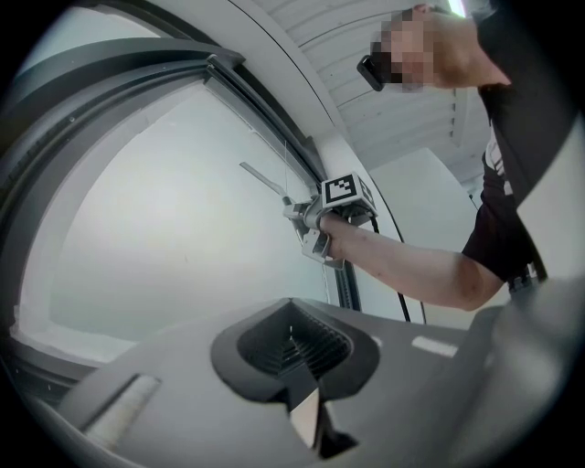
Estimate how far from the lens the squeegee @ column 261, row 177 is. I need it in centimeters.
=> Around 40.2 centimeters.
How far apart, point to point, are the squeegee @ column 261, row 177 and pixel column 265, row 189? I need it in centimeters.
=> Around 3.9 centimeters.
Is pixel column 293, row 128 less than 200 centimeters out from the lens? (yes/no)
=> Yes.
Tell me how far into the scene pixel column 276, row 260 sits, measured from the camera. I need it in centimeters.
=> Around 35.1 centimeters.
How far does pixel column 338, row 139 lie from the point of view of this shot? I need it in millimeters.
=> Around 952 millimeters.
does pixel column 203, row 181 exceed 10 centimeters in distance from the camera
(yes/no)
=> Yes.
